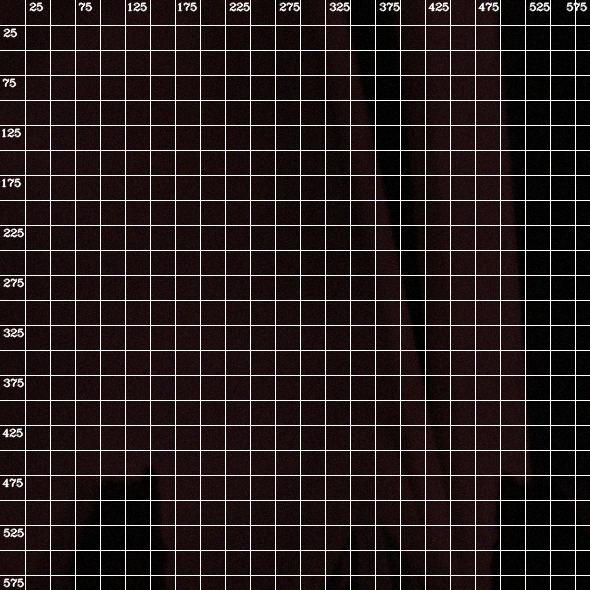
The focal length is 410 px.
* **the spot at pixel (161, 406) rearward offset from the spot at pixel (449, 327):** 2.9 cm
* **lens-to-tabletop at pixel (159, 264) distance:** 14.4 cm
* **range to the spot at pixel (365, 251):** 14.2 cm
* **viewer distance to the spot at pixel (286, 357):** 14.6 cm
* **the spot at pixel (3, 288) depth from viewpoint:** 14.5 cm
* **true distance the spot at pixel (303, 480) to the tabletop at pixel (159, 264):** 6.6 cm
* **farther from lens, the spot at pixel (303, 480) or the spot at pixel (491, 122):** the spot at pixel (303, 480)
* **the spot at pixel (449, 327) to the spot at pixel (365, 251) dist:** 3.4 cm
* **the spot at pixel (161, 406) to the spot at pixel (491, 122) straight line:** 11.7 cm
